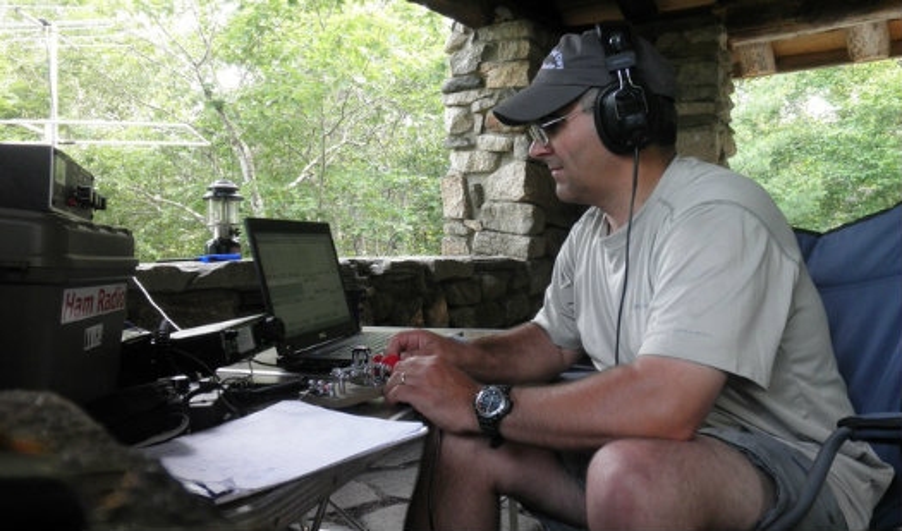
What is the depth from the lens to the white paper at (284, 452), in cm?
81.7
